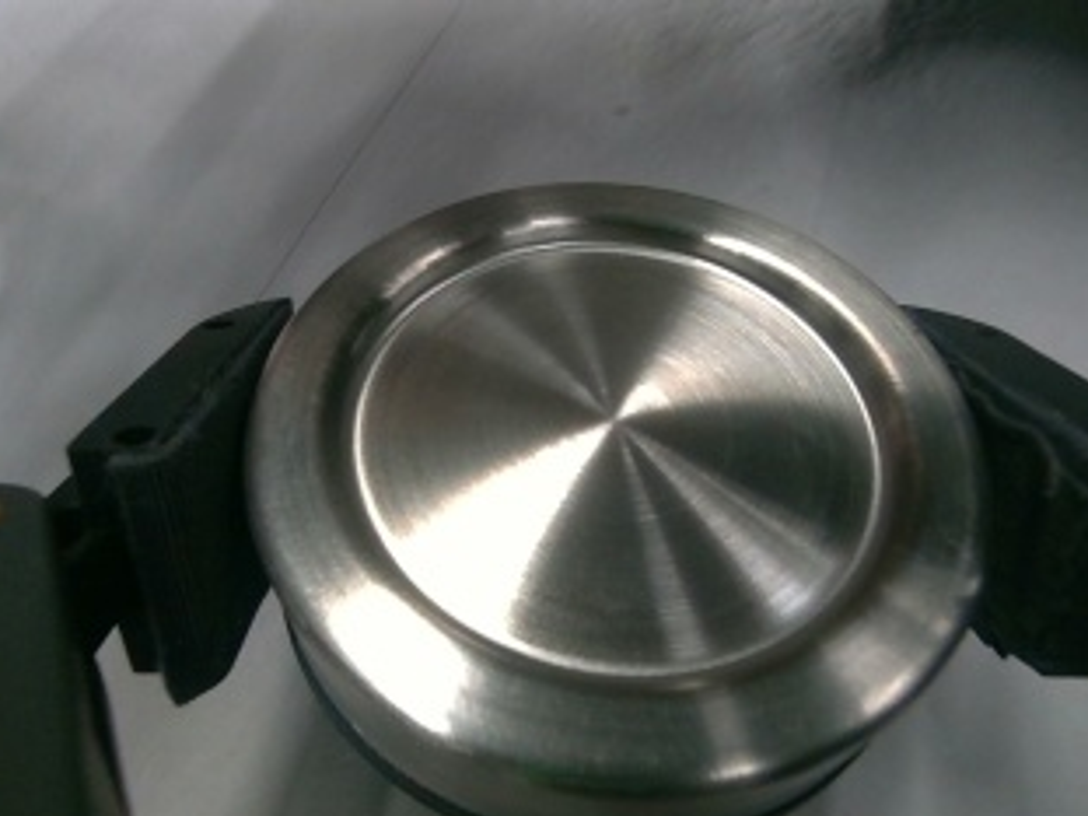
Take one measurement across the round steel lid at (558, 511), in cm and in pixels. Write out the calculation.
Actual span ~ 7.0 cm
Endpoints: (253, 511), (974, 511)
Apparent span = 974 - 253 = 721 px
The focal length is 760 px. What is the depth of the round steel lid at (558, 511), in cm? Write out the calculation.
Depth = focal length * actual span / apparent span = 760 * 7.0 / 721 = 7.4 cm
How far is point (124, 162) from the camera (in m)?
0.155
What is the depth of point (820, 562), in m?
0.071
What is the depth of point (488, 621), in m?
0.067
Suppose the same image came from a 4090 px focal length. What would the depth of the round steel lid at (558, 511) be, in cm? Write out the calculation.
Depth = focal length * actual span / apparent span = 4090 * 7.0 / 721 = 39.7 cm
